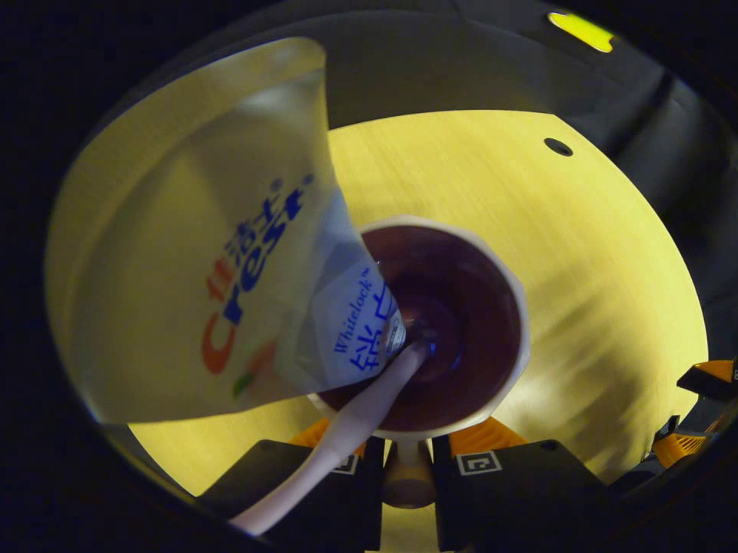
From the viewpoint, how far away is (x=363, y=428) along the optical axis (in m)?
0.056

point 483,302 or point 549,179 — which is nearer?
point 483,302

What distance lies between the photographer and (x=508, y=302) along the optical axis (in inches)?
3.03

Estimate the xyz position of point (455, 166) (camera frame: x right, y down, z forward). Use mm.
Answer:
(101, -158, 264)

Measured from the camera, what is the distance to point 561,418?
0.149 m

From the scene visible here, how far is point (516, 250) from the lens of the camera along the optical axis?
8.50 inches

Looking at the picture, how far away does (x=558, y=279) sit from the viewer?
0.199 metres

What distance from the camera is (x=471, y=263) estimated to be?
0.281 ft

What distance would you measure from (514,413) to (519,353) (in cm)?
16.8

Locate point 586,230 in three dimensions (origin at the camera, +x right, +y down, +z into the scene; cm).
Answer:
(26.8, -7.0, 21.3)

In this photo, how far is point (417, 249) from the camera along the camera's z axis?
96 mm

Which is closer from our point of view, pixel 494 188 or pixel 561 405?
pixel 561 405

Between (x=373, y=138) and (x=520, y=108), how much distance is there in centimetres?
32.3

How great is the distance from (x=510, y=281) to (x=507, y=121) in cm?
42.8

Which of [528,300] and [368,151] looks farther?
[368,151]

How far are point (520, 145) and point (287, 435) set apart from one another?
20.26 inches

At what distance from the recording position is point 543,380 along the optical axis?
16.8cm
